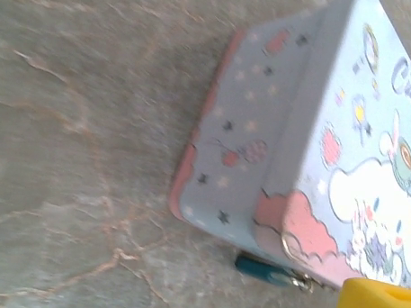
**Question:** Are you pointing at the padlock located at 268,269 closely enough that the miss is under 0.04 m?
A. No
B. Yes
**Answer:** A

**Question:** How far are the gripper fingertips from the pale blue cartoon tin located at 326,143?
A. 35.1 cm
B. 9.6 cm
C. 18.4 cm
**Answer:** B

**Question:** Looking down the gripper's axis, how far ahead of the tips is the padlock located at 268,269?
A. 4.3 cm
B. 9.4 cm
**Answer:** B

